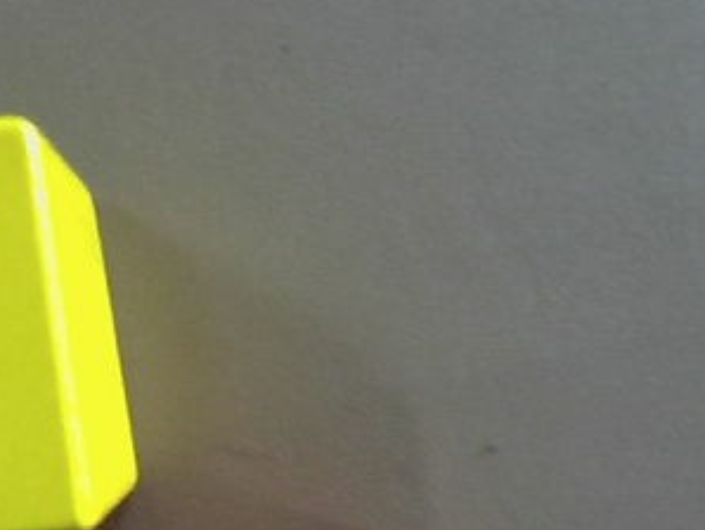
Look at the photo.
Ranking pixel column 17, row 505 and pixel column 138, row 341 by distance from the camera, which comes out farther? Pixel column 138, row 341
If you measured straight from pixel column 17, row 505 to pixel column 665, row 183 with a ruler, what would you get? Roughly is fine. 5 inches
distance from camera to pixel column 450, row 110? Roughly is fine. 7 inches
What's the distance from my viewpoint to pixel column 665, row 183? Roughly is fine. 7 inches
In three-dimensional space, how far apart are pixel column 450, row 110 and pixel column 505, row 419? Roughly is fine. 2 inches
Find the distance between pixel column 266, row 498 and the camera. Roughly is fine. 7 inches
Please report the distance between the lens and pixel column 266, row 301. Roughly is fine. 7 inches
